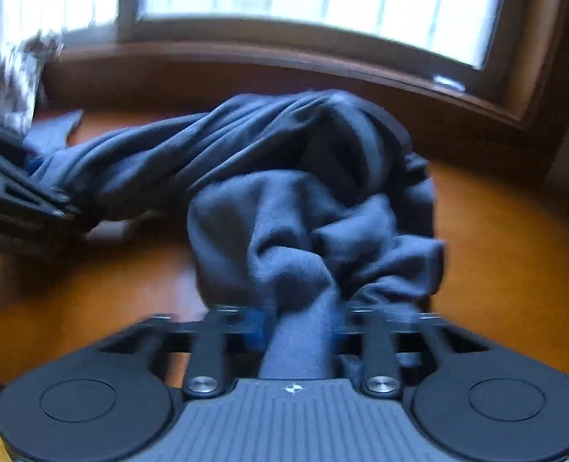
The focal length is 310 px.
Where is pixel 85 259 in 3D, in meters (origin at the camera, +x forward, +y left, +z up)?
(0.202, 0.157, -0.021)

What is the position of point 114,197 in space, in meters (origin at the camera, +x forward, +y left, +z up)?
(0.194, 0.123, 0.024)

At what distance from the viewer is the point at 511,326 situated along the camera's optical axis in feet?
0.616

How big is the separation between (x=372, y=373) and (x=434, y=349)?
0.021 m

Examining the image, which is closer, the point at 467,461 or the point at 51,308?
the point at 467,461

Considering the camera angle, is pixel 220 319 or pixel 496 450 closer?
pixel 496 450

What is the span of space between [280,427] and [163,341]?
46 millimetres

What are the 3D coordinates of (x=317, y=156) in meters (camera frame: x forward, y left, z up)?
(0.172, -0.019, 0.043)

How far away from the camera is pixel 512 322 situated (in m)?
0.191

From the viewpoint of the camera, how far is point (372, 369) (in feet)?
0.207

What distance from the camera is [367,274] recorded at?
0.143m

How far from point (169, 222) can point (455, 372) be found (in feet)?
0.774

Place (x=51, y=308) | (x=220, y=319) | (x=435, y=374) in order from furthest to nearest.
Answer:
(x=51, y=308)
(x=220, y=319)
(x=435, y=374)

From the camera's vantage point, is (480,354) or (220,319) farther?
(220,319)

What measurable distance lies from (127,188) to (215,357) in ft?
0.544

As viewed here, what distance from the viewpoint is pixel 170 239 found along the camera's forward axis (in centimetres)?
22.9

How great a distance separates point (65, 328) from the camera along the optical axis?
0.154m

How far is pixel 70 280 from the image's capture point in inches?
7.25

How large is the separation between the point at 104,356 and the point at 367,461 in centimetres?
6.5

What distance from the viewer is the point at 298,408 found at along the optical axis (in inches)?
2.03

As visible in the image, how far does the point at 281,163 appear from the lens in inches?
6.98

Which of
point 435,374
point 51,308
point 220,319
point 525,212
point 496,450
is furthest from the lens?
point 525,212

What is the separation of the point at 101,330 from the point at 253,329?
0.128m
